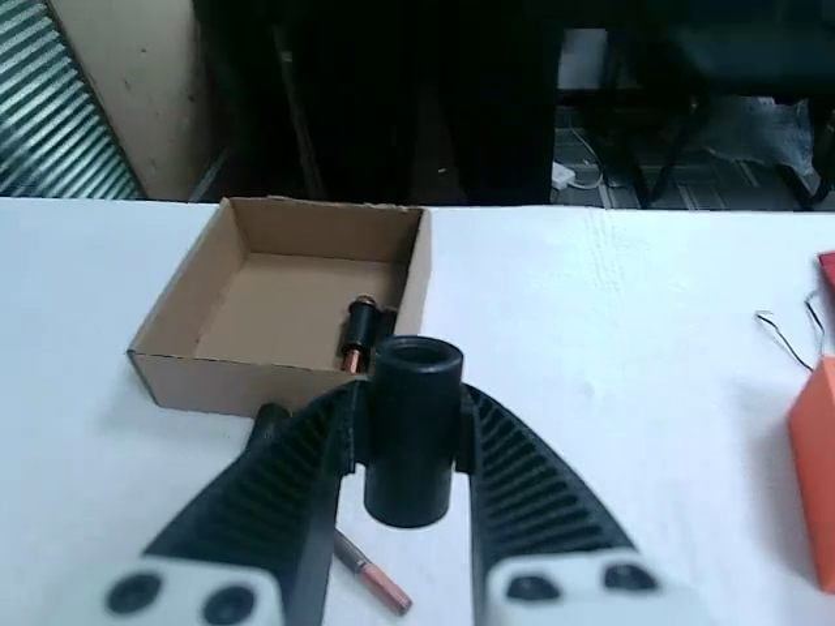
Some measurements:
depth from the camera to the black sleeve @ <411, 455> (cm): 13.3
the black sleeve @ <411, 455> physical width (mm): 21
